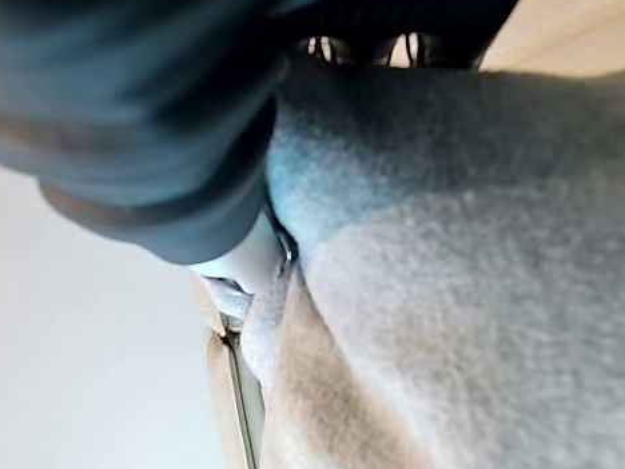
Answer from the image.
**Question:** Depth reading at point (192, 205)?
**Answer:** Somewhere near 2.7 inches.

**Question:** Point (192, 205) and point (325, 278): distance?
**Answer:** My estimate is 1.3 inches.

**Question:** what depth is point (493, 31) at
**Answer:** Somewhere near 3.2 inches.

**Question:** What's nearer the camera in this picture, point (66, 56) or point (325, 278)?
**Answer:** Point (66, 56) is closer to the camera.

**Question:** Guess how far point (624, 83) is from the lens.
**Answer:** That's 2.8 inches.

